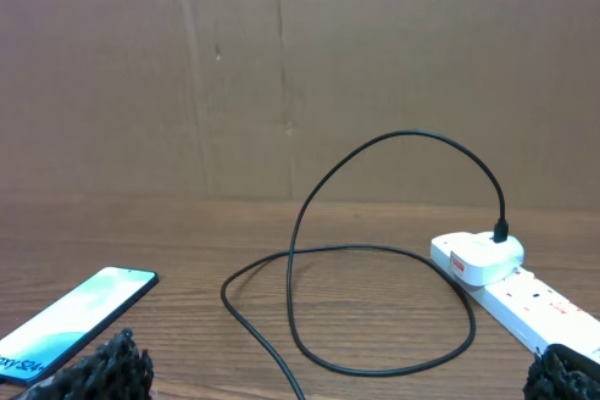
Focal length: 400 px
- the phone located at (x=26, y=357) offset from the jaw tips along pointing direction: 18cm
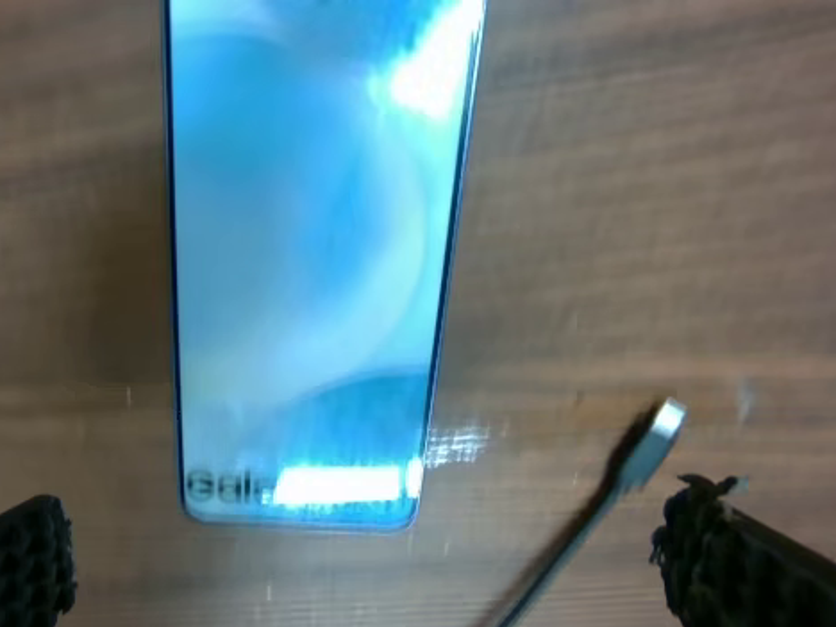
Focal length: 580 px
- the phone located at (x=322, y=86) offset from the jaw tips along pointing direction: 8cm
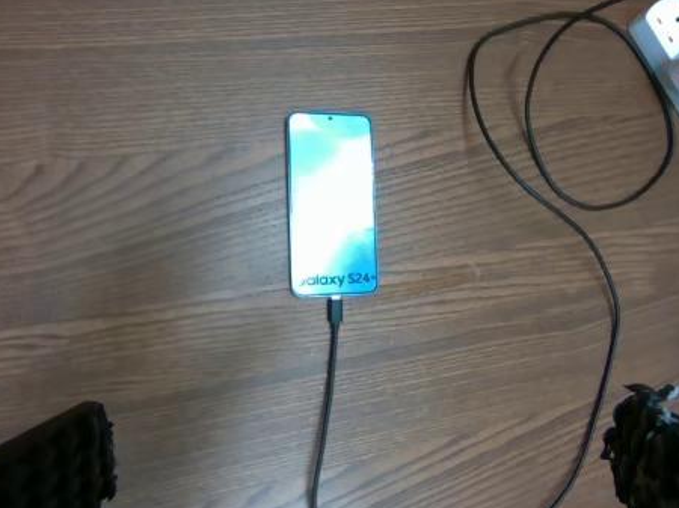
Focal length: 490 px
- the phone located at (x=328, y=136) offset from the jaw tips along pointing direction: 35cm
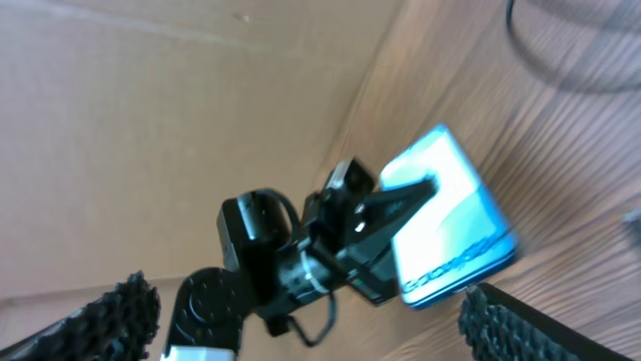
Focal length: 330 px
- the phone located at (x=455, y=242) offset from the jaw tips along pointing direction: 10cm
